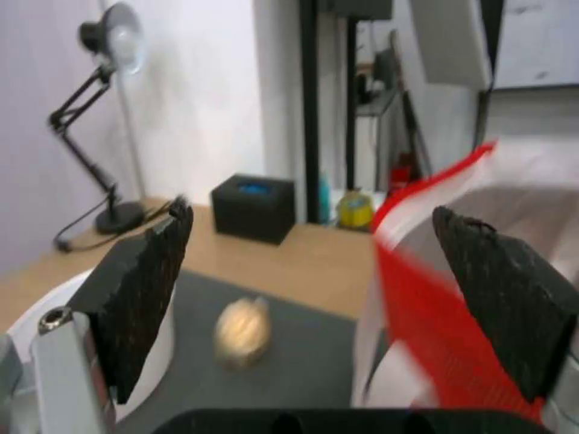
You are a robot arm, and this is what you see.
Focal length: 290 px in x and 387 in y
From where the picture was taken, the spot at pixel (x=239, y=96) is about 81.1cm away.
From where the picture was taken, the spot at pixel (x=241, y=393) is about 44.1cm away.
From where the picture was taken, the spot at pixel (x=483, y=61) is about 134.3cm away.
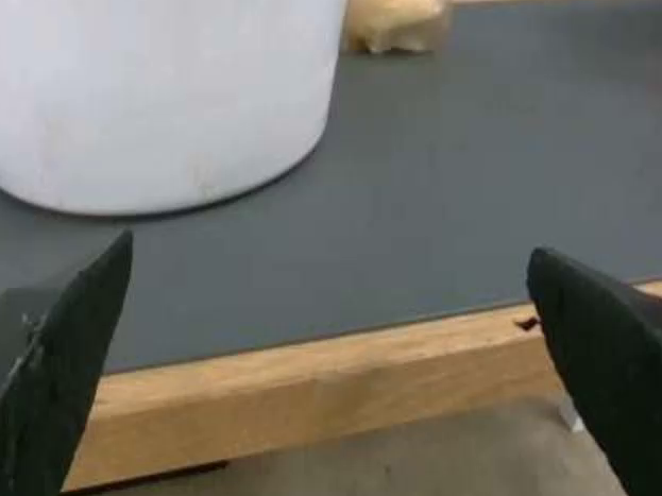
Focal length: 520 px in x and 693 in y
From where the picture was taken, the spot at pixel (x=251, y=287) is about 20.1cm away.
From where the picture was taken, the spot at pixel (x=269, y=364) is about 17.4cm away.
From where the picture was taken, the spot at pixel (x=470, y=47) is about 43.8cm away.
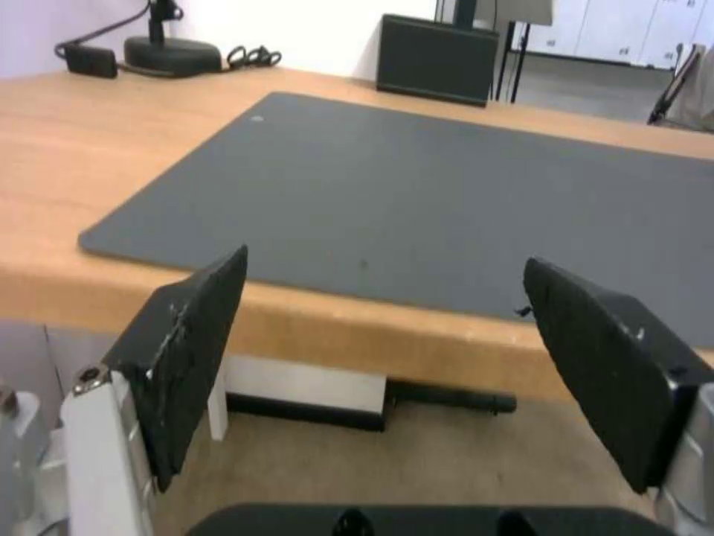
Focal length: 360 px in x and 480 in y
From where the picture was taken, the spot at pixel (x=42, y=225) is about 19.7cm away.
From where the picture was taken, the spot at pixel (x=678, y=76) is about 193.9cm away.
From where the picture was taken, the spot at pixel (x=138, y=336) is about 8.3cm away.
